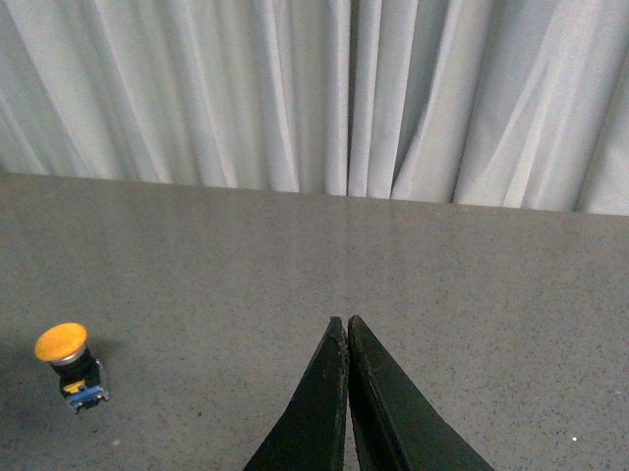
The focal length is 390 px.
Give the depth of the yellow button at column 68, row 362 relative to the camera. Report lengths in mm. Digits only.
310
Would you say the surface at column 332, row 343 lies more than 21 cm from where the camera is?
no
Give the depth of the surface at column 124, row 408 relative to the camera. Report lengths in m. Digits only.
0.341
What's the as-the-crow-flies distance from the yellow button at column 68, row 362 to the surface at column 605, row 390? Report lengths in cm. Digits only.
45.3
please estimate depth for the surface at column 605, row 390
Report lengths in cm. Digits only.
33.8
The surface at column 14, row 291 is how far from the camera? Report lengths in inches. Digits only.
18.9
